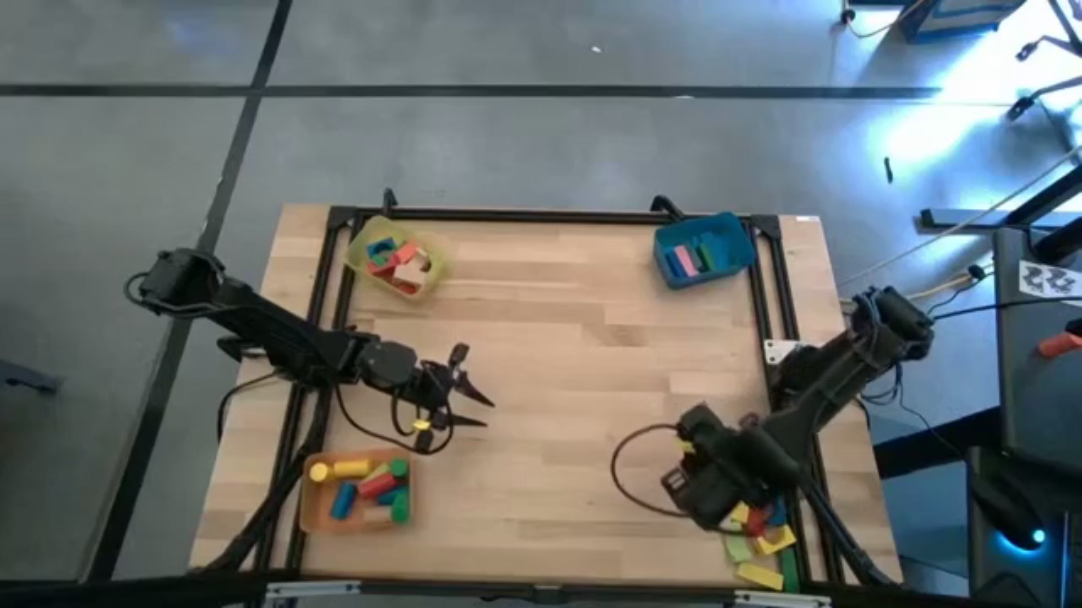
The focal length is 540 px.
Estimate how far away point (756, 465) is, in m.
0.620
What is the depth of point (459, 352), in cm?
87.2
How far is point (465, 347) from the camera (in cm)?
87.5
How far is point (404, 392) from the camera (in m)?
0.832
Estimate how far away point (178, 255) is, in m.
0.712
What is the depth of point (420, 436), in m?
0.827
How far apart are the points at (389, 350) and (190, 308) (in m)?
0.257
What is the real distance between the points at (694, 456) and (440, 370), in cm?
40.3
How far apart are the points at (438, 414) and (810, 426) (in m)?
0.525
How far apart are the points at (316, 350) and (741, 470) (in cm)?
60.5
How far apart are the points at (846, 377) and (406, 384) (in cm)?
60.3
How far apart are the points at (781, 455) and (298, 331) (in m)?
0.657
